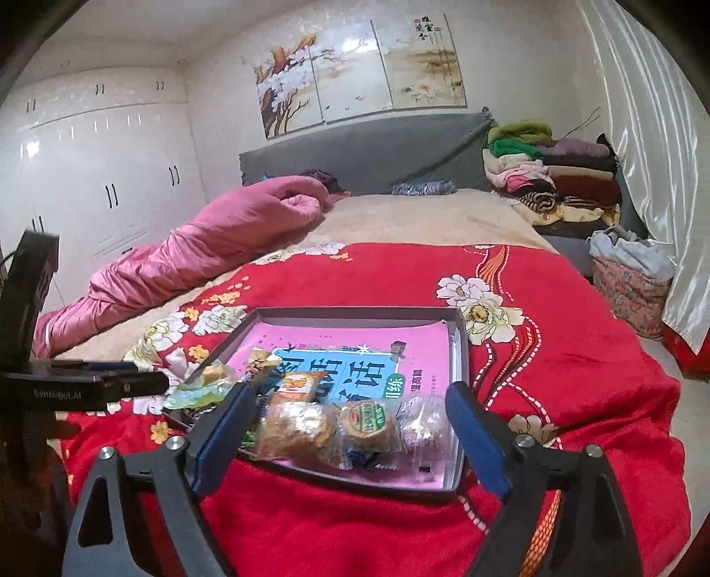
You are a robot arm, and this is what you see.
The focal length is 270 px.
The Euclidean distance from the spot at pixel (258, 372) to the flat pink book at (355, 337) measures 0.130 meters.
Of the spot at pixel (126, 250) and the flat pink book at (355, 337), the one with the larger depth is the spot at pixel (126, 250).
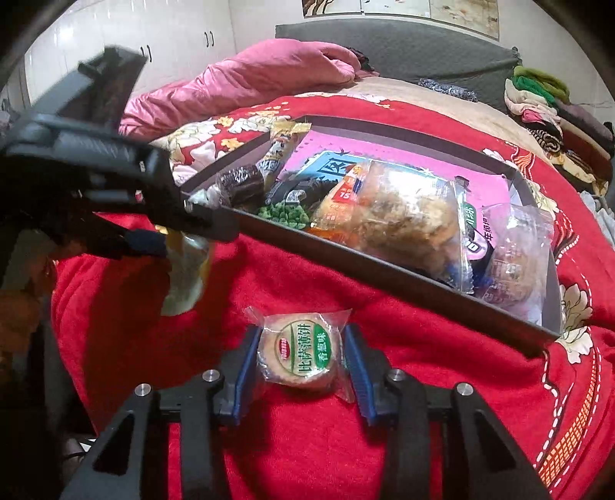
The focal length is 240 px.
The Euclidean distance from the pink quilt at (246, 77) to the round biscuit at (298, 356) measures 0.793 meters.
Of the spot at pixel (132, 145) and the round biscuit at (298, 356), the one with the larger depth is the round biscuit at (298, 356).
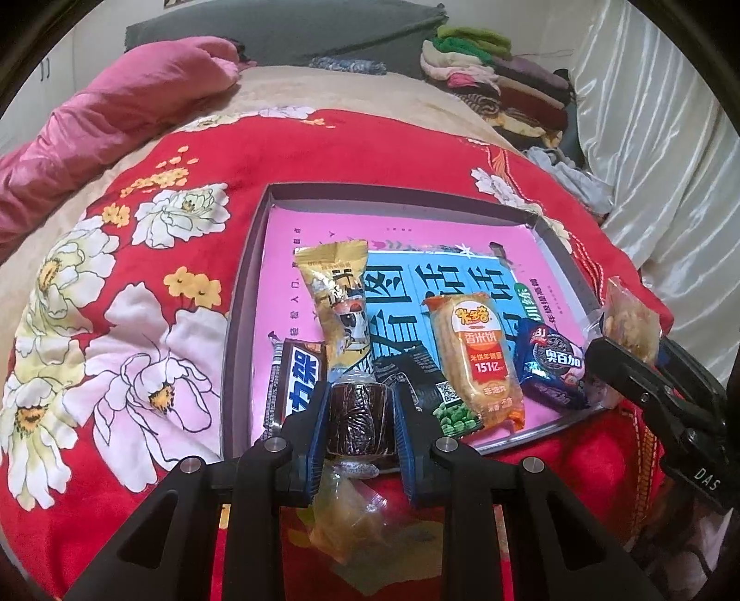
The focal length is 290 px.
The Euclidean distance from the blue cookie pack at (553, 370) to the orange rice-cracker pack at (479, 356) measures 0.063 meters.
Of the shallow grey tray at (241, 296) and the spot at pixel (169, 211), the one with the larger depth is the spot at pixel (169, 211).
